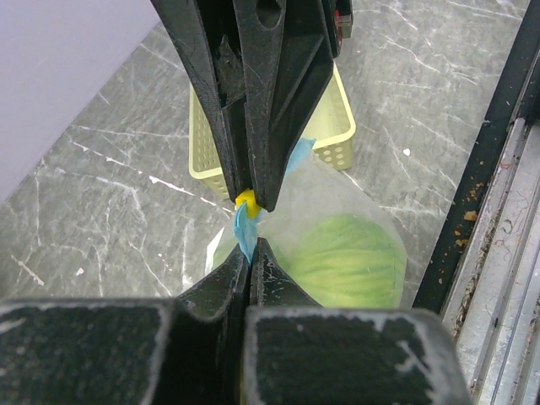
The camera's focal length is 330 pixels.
The estimated depth of pixel [448, 359] from the camera is 3.5 centimetres.
Pixel [455, 130] lies at roughly 43.6 centimetres from the camera.
Of pixel [261, 24] and pixel [485, 97], the one with the larger depth is pixel [485, 97].
The range from the camera to pixel [286, 88] is 14.1 centimetres.
